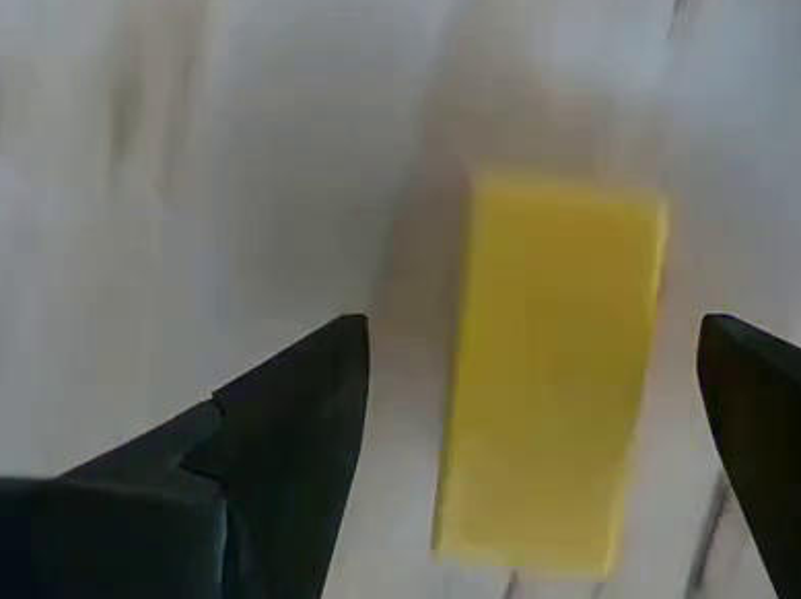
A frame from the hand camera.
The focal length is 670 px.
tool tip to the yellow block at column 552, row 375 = 1.2 cm
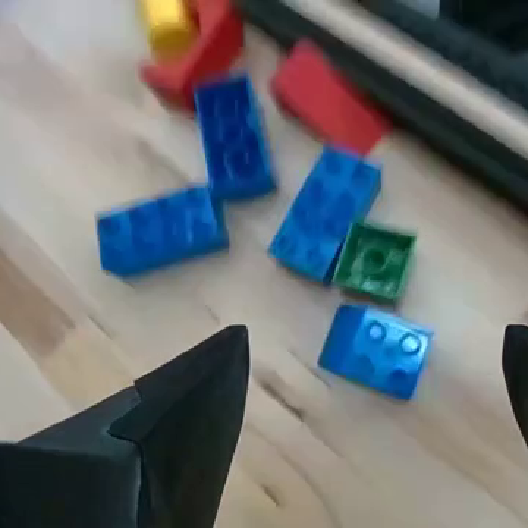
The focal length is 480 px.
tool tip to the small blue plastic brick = 10.1 cm
